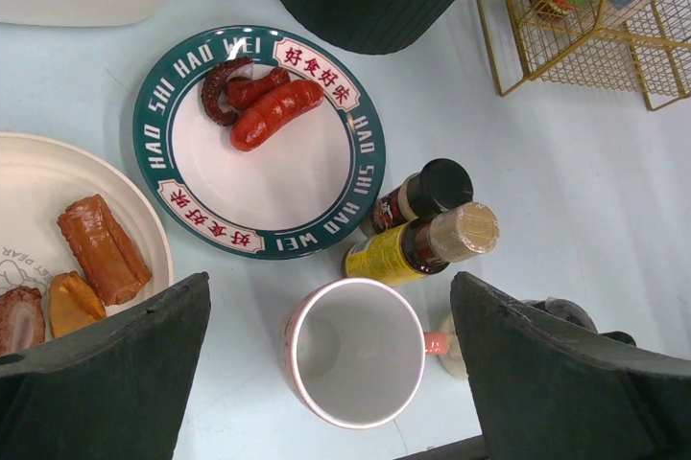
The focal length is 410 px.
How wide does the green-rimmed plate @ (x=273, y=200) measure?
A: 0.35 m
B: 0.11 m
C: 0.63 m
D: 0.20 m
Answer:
D
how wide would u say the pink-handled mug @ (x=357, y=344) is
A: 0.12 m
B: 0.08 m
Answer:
B
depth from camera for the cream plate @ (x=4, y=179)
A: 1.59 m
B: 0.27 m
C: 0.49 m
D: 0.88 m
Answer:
B
